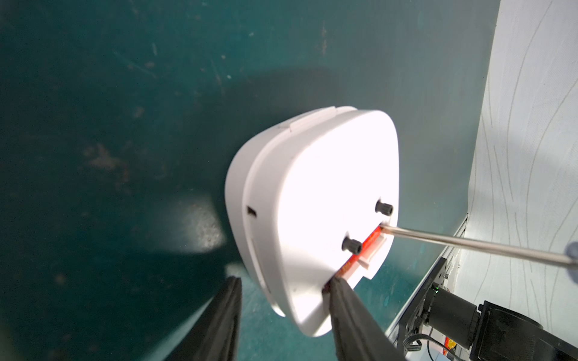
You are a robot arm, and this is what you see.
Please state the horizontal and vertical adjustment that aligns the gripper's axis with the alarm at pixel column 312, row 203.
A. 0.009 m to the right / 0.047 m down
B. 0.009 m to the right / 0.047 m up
B
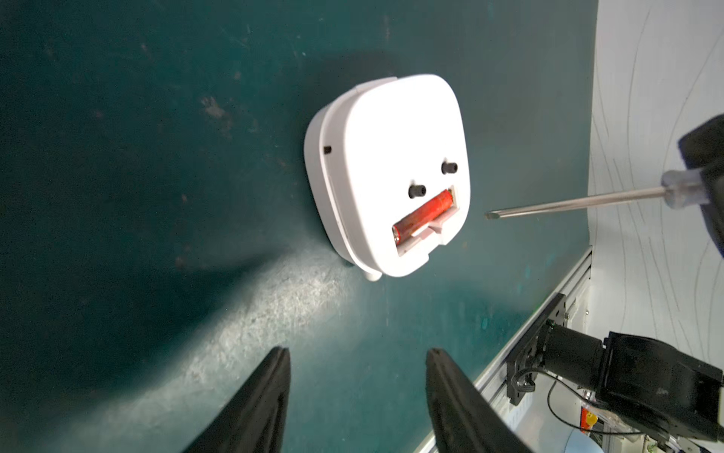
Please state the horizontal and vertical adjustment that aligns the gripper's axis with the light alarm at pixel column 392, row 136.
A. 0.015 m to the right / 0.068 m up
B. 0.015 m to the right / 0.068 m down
A
